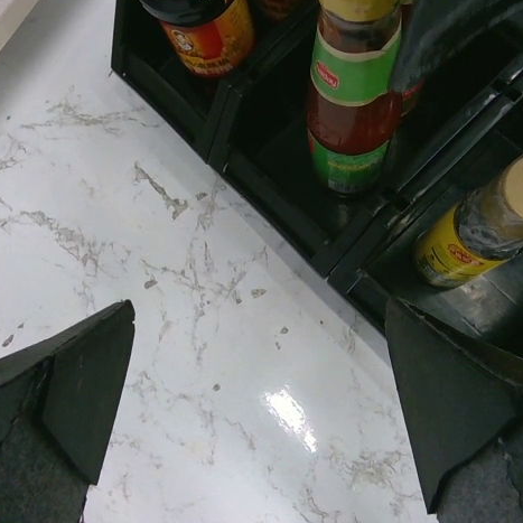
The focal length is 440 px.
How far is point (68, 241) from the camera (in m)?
0.360
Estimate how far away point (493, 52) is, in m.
0.266
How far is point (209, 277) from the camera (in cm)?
33.5
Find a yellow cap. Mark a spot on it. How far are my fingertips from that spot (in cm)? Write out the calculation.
Where the fingertips would meet: pixel (257, 310), depth ≈ 14.9 cm
Yellow cap: pixel (357, 2), depth ≈ 15.0 cm
Ahead = object depth - fingertip depth = 15.0 - 14.9 = 0.1 cm
Right of the fingertips ≈ 3.4 cm
Down from the fingertips ≈ -10.6 cm
Straight-line distance = √(ahead² + right² + down²) = √(0.1² + 3.4² + (-10.6)²) = 11.1 cm
